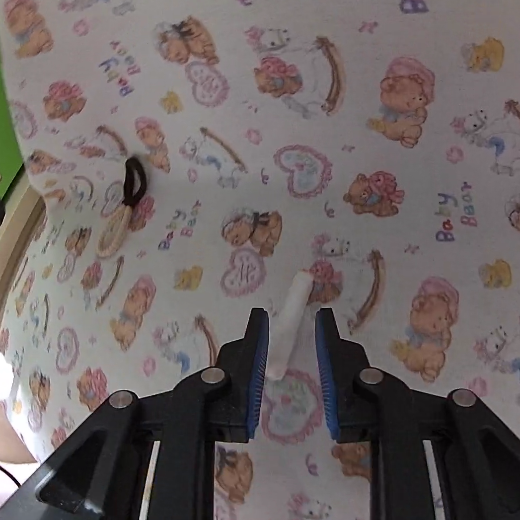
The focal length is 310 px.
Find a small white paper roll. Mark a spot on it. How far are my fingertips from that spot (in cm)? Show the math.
Where the fingertips would meet: at (294, 323), depth ~ 12.9 cm
Small white paper roll: at (290, 327), depth ~ 13.8 cm
Forward = object depth - fingertip depth = 13.8 - 12.9 = 0.9 cm
Right of the fingertips ~ -0.2 cm
Down from the fingertips ~ 0.5 cm
Distance = sqrt(forward**2 + right**2 + down**2) = sqrt(0.9**2 + (-0.2)**2 + 0.5**2) = 1.0 cm
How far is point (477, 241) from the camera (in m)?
0.137
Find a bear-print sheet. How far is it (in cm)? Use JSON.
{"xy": [441, 103], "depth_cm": 11.2}
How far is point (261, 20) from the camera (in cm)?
10.0
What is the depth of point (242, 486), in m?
0.106
